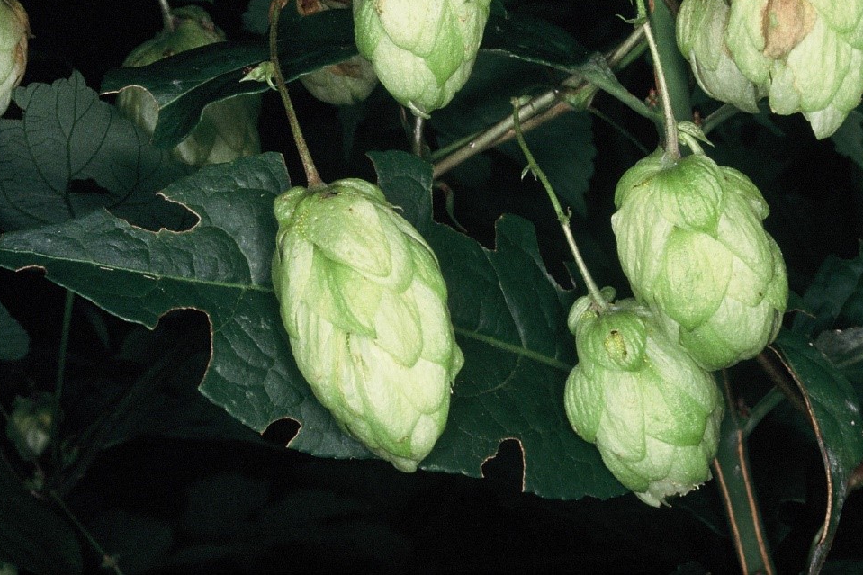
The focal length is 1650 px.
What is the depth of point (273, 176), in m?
0.224
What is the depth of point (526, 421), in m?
0.233
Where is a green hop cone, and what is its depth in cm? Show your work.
Pixel: (366, 316)
Edges: (320, 191), (418, 463)
Size in the image = √((418 − 320)² + (463 − 191)²) = 289 px
Real size ≈ 3.5 cm
Distance = focal length × real size / size in the image = 1650 × 3.5 / 289 = 20.0 cm
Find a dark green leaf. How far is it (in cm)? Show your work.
Pixel: (502, 350)
Edges: (408, 155), (561, 496)
Size in the image = √((561 − 408)² + (496 − 155)²) = 374 px
Real size ≈ 5.4 cm
Distance = focal length × real size / size in the image = 1650 × 5.4 / 374 = 23.8 cm
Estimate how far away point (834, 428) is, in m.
0.220
